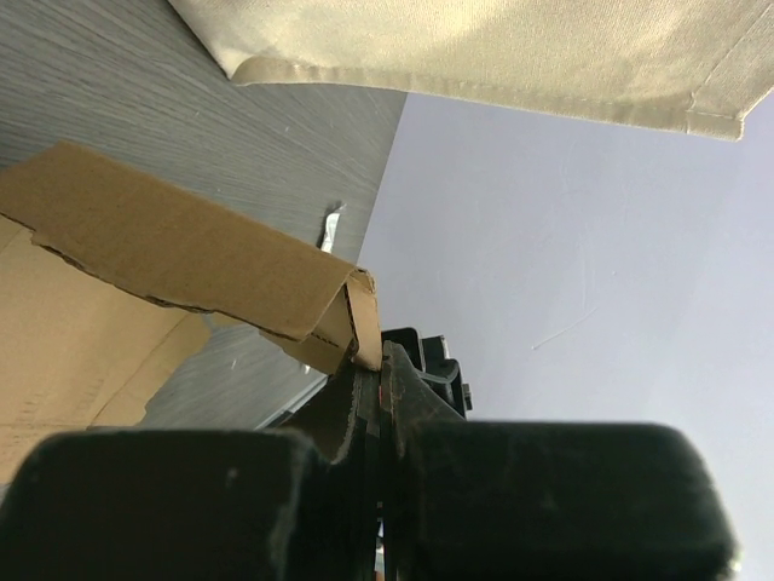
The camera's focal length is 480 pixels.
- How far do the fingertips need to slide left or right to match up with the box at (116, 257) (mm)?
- 61 millimeters left
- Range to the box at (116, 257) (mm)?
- 111 millimeters
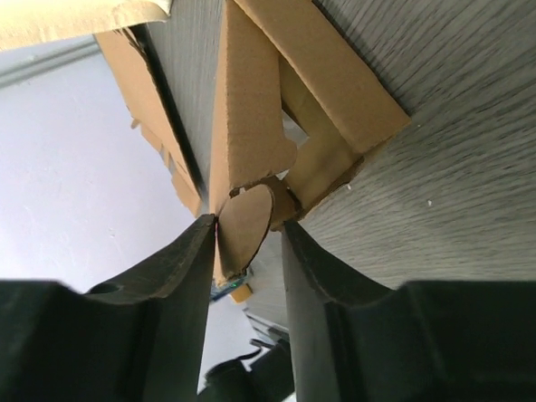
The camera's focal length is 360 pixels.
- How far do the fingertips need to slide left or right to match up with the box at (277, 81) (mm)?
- 12 millimeters right
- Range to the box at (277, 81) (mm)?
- 143 millimeters
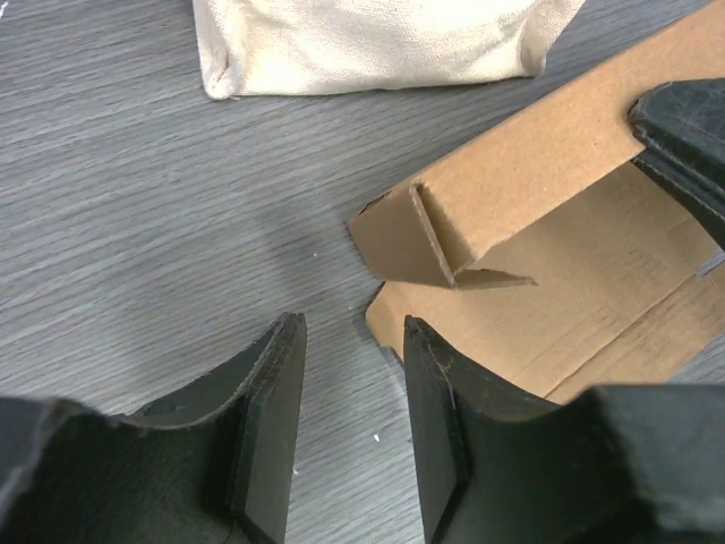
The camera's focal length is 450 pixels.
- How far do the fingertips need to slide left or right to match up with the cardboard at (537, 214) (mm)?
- 46 millimeters right
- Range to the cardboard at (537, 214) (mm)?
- 108 millimeters
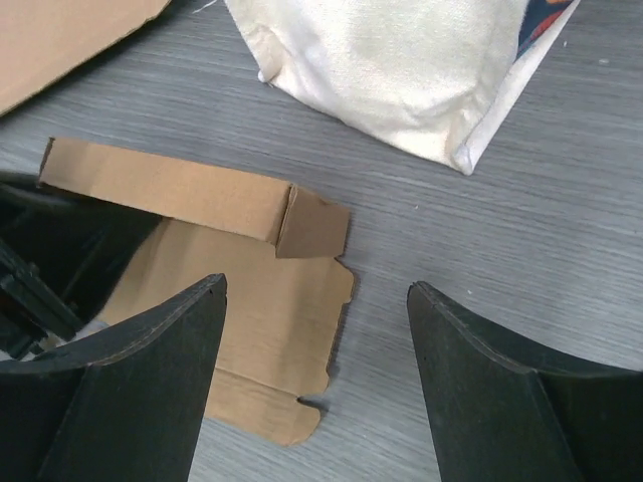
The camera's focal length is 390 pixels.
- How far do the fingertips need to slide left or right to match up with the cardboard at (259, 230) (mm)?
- 20 millimeters left
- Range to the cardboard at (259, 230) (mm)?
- 144 millimeters
